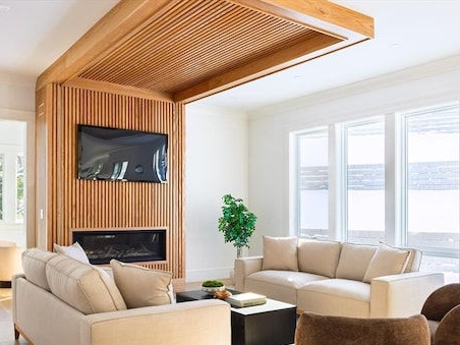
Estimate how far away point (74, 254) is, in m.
4.64
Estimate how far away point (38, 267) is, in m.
3.64
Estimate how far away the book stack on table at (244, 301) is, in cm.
407.8
